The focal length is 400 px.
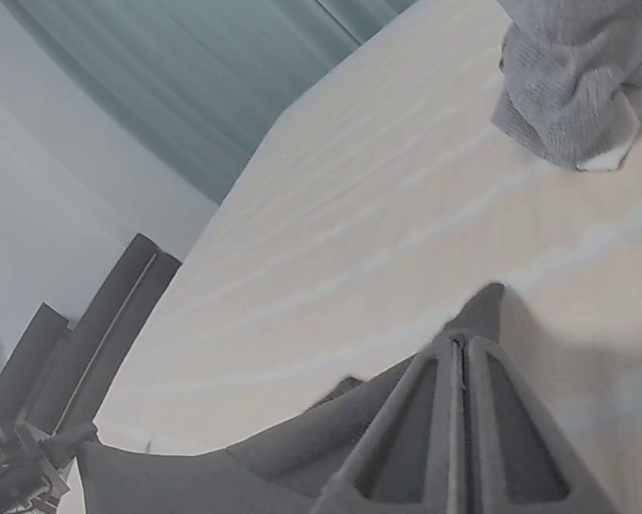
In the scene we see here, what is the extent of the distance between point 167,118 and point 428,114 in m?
2.17

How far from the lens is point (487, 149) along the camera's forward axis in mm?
283

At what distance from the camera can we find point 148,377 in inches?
29.01

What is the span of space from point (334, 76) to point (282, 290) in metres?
0.92

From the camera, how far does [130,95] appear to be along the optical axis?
2.17 m

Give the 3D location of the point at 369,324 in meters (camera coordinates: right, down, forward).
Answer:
(0.033, 0.048, 0.293)

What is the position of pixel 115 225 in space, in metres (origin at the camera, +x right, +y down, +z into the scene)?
(-1.215, -0.130, 2.392)

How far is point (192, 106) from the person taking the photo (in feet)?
6.90

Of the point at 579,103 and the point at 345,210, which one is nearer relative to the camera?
the point at 579,103

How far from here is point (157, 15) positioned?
1.69 metres

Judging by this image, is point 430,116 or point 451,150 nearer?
point 451,150

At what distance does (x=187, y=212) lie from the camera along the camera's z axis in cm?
265.5

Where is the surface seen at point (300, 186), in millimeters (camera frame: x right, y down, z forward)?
(-35, -108, 646)

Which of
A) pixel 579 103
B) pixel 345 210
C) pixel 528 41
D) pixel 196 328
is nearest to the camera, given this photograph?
pixel 579 103

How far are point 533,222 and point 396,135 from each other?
27.6cm

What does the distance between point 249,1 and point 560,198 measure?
168.6cm

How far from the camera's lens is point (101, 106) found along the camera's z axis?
2.36 metres

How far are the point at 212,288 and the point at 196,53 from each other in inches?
59.98

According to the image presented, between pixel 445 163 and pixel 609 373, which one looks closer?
pixel 609 373

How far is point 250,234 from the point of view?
0.72 m

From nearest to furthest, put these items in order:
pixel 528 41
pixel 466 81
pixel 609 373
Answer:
pixel 609 373 → pixel 528 41 → pixel 466 81

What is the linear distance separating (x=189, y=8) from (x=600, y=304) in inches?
77.25

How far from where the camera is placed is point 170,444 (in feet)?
1.60
